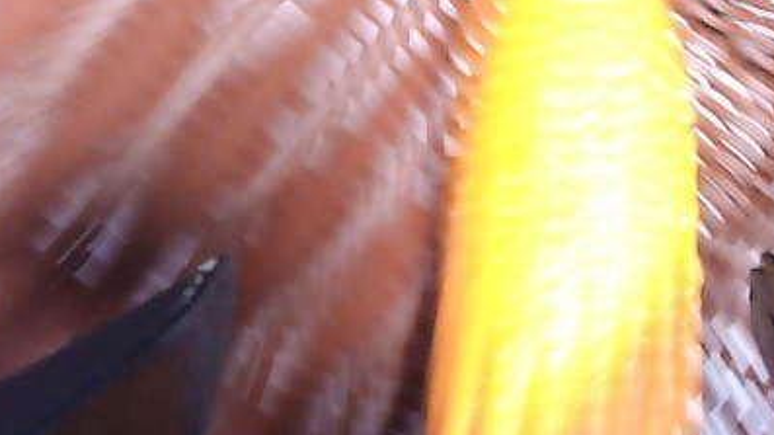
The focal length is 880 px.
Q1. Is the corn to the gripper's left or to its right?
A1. right

